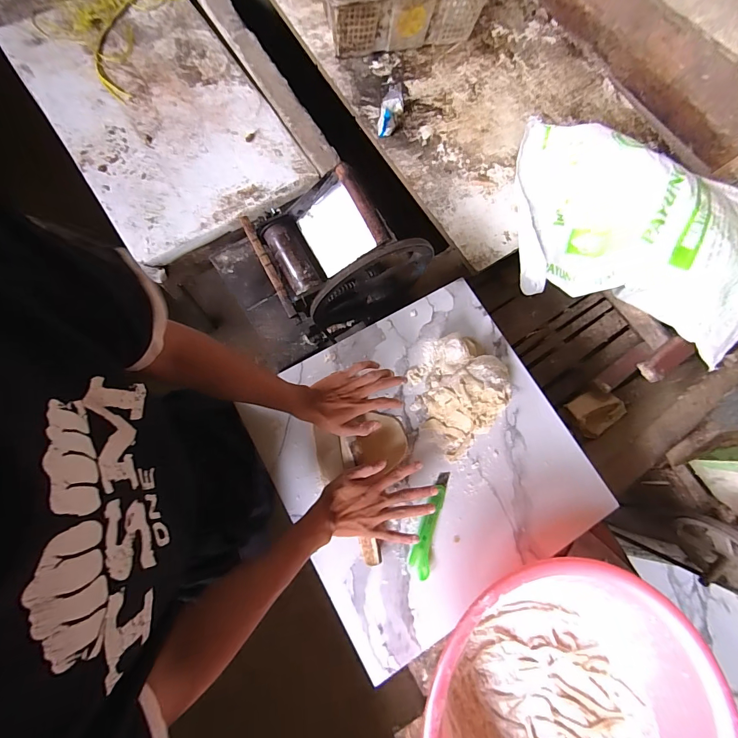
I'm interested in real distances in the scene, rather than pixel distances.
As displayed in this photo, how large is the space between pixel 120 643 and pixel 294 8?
57.95 inches

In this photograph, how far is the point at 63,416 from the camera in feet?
0.793

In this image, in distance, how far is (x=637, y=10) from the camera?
102.7 cm

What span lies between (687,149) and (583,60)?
420 millimetres

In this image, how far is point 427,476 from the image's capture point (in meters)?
0.631

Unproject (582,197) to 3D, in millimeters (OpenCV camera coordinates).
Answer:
(522, -421, 902)

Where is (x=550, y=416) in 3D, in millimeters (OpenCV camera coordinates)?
(323, 84, 667)

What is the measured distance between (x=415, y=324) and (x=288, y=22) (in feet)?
3.448

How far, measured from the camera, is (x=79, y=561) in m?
0.229

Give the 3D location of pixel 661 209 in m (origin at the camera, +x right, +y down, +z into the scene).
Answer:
(0.650, -0.355, 0.824)

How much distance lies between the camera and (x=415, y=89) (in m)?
1.051

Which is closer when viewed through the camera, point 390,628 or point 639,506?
point 390,628

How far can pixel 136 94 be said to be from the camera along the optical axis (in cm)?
97.2

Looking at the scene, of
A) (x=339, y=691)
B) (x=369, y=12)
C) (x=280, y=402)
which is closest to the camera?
(x=280, y=402)

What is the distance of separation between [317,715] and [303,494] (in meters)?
1.585

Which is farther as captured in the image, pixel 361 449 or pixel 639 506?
pixel 639 506

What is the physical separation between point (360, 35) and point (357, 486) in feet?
3.825

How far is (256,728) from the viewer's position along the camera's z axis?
5.199 feet

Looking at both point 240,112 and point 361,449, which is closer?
point 361,449

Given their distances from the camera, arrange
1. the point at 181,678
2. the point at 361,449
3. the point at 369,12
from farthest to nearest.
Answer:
the point at 369,12
the point at 361,449
the point at 181,678

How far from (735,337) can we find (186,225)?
4.578 ft

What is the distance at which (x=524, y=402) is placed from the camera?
67.3cm

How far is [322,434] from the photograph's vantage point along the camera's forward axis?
2.059 feet
